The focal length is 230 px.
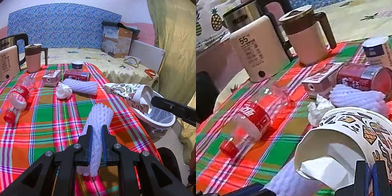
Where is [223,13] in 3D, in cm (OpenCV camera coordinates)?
(-43.3, -47.8, 125.3)

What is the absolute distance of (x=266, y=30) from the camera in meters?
0.608

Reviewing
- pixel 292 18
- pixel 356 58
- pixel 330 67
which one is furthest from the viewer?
pixel 292 18

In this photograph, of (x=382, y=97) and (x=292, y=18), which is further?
(x=292, y=18)

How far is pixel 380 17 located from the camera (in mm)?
956

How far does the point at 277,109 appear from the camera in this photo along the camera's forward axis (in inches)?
17.42

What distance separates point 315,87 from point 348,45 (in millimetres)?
230

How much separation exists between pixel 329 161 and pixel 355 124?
0.029 m

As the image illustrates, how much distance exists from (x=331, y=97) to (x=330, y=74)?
63 mm

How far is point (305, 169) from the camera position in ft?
0.464

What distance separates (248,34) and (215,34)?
77.3 cm

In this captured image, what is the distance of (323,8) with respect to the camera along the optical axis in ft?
5.162

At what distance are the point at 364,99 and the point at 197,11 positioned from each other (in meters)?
1.224

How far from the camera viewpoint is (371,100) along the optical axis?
10.66 inches

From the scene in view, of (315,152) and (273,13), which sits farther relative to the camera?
(273,13)

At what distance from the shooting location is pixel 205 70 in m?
1.433

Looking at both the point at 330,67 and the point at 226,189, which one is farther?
the point at 330,67

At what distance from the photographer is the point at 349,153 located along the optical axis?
0.130m

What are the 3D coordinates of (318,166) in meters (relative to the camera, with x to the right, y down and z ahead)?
(0.014, 0.041, 0.134)

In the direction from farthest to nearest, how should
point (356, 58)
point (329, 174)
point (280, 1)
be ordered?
point (280, 1)
point (356, 58)
point (329, 174)

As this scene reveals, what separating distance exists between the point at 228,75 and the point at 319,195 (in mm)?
1275

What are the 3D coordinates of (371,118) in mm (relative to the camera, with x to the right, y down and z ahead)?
(52, 14, 153)

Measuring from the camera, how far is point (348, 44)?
57.8 centimetres
